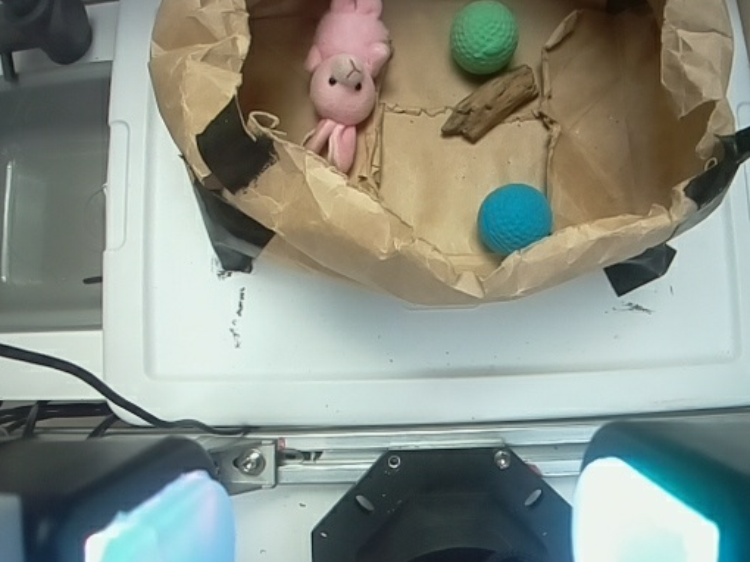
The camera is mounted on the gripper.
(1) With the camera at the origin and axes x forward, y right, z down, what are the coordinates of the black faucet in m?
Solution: (0.289, -0.225, -0.180)
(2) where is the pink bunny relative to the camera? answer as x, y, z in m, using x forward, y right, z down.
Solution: (0.269, -0.019, -0.139)
